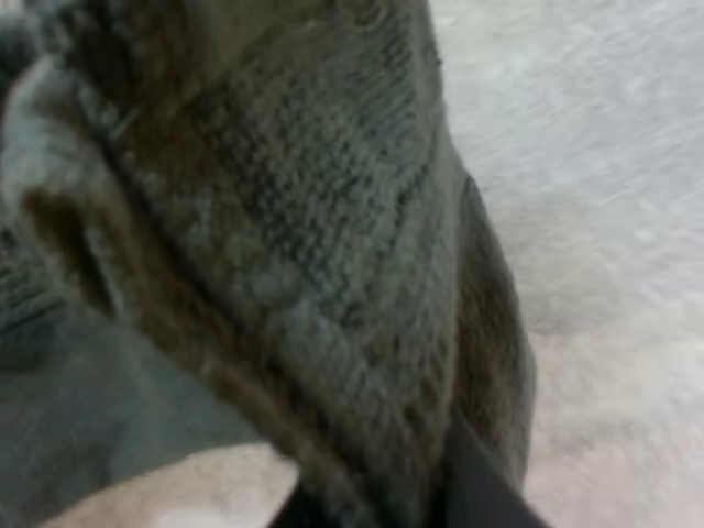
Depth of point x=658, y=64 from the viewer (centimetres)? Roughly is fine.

23 centimetres.

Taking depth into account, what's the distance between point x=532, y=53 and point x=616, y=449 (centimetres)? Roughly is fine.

16 centimetres.

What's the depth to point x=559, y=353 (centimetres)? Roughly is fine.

26 centimetres.

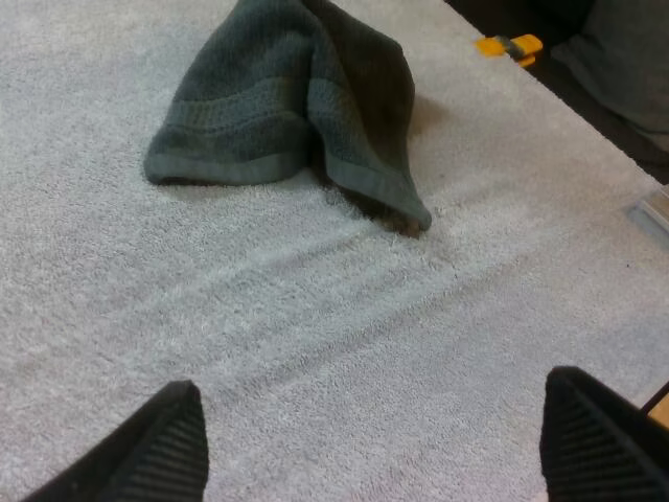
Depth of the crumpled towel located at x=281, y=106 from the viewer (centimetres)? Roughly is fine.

46 centimetres.

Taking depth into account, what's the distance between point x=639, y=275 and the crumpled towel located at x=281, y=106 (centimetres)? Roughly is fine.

32 centimetres.

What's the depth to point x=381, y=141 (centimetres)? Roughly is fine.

51 centimetres.

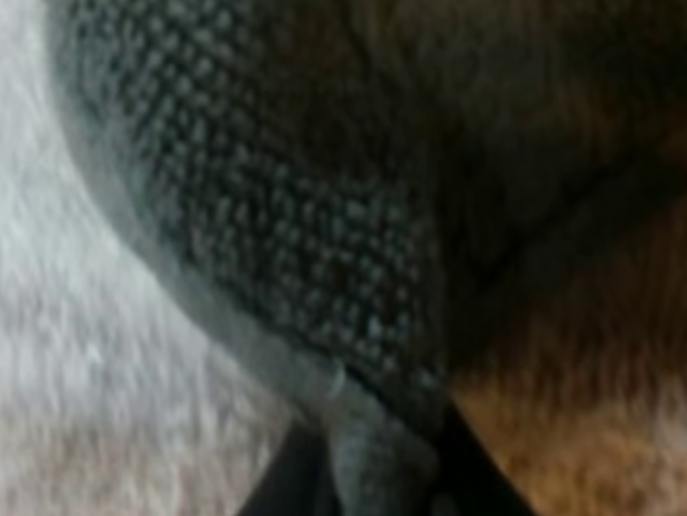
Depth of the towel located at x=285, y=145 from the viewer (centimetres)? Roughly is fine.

11 centimetres.

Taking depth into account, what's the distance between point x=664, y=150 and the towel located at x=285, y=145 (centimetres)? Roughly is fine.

5 centimetres.

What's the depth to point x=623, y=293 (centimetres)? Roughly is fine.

12 centimetres.

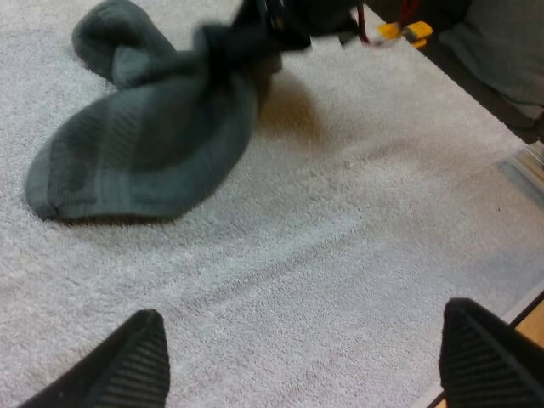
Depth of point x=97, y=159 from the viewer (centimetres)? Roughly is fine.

37 centimetres.

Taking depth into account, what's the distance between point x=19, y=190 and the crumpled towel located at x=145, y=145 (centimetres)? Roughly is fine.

9 centimetres.

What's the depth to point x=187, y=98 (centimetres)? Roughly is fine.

43 centimetres.

